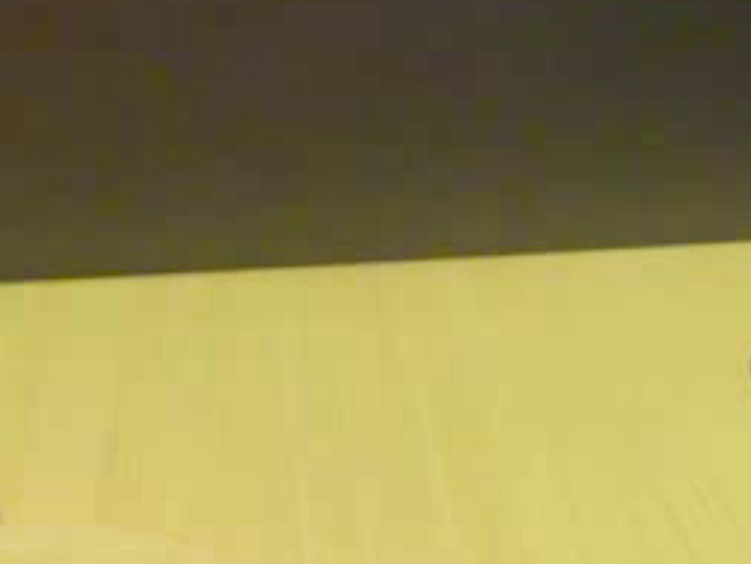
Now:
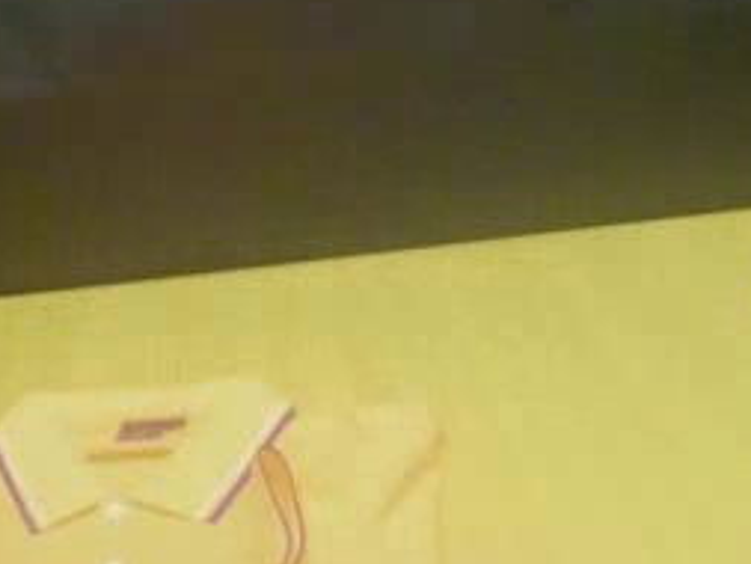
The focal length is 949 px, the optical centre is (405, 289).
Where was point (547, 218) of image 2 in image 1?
[435, 240]
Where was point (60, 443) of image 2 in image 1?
out of view
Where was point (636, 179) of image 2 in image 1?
[568, 192]
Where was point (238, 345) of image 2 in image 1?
out of view
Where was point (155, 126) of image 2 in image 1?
out of view
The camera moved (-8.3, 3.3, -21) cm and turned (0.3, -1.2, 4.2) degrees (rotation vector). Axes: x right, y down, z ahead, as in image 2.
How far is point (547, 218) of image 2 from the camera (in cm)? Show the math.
In image 1: (435, 240)
Lens distortion: too large to triangulate
Depth by eye ≈ 71.6 cm
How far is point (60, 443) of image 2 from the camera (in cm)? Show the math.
In image 1: out of view, so can't triangulate
Depth by eye ≈ 50.2 cm
